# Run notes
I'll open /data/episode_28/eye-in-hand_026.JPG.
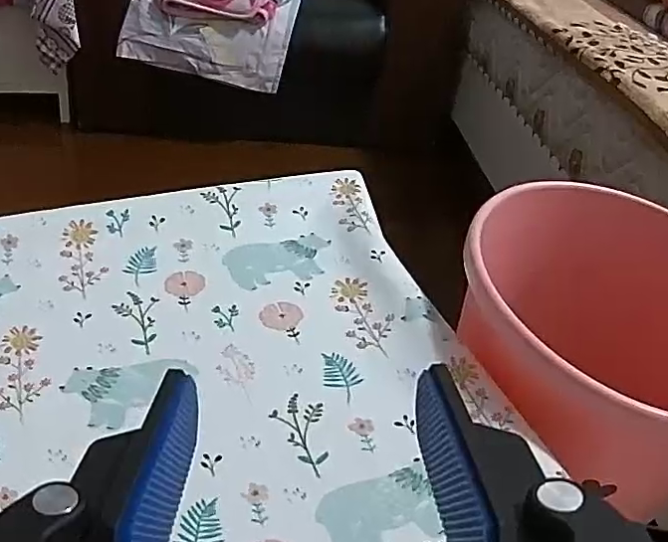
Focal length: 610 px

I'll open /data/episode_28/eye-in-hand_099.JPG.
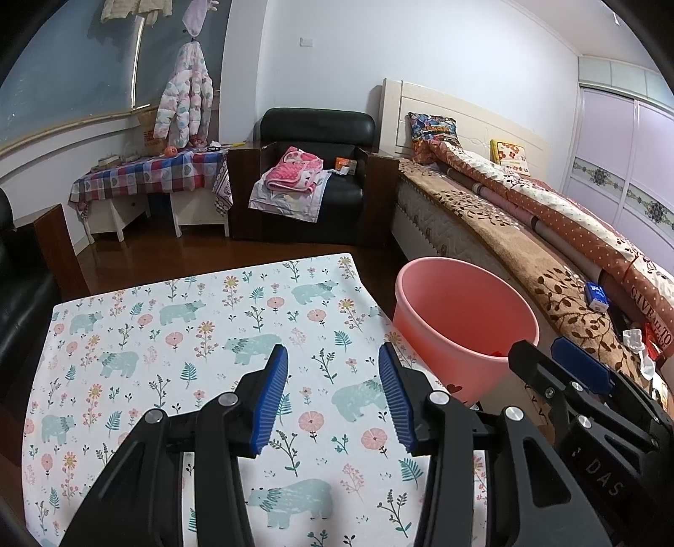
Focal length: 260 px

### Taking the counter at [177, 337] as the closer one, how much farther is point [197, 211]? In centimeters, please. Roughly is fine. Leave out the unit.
112

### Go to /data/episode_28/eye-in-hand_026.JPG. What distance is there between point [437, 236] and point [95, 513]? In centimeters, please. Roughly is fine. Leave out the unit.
121

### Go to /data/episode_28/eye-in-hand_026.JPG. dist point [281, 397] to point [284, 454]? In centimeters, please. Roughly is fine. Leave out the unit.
3

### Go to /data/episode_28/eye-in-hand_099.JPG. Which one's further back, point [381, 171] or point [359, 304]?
point [381, 171]

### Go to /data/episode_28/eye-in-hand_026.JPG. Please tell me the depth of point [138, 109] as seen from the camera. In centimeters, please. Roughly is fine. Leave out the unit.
138

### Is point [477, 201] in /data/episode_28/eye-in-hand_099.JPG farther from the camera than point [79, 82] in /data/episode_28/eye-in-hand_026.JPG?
no

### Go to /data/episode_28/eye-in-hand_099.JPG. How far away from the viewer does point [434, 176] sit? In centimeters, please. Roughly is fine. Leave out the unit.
117

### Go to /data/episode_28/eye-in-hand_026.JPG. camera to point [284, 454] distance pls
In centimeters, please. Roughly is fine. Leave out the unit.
26

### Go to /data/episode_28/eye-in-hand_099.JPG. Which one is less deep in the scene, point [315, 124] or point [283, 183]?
point [283, 183]

